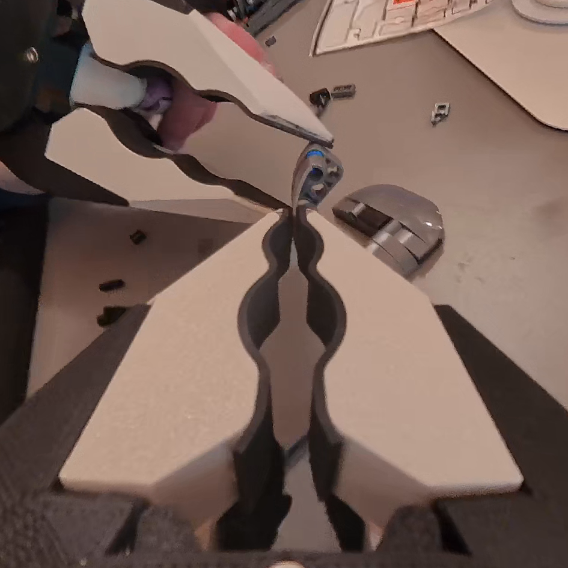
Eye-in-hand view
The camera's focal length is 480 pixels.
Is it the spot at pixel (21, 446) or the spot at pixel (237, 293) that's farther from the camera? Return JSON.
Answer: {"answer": "spot at pixel (237, 293)"}
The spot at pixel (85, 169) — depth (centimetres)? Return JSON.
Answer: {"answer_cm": 18.6}
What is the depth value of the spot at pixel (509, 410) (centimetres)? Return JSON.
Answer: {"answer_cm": 7.4}
